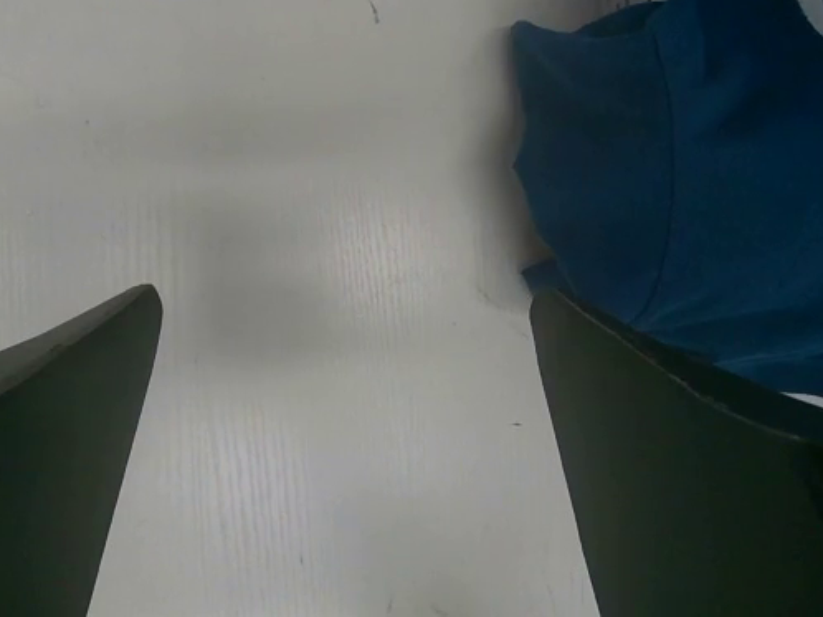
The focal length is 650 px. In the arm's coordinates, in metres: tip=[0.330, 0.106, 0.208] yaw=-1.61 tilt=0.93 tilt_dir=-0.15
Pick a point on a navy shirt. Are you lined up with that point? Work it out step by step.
Navy shirt: at (675, 153)
Going straight down, the gripper lands at: (288, 274)
Error right in the image ≈ 0.146 m
Error up in the image ≈ 0.052 m
Image right, in the arm's axes = (cos(yaw), sin(yaw)) = (cos(-1.61), sin(-1.61)) = (-0.039, -0.999)
Image up, in the arm's axes = (-sin(yaw), cos(yaw)) = (0.999, -0.039)
Move = error right × image right + error up × image up = 0.146 × (-0.039, -0.999) + 0.052 × (0.999, -0.039) = (0.046, -0.148) m
Goal = tip + move = (0.330, 0.106) + (0.046, -0.148) = (0.376, -0.042) m
Distance to move = √(0.046² + (-0.148)²) = 0.155 m
Lined up (within 0.02 m)? 0.155 ≥ 0.02, so no
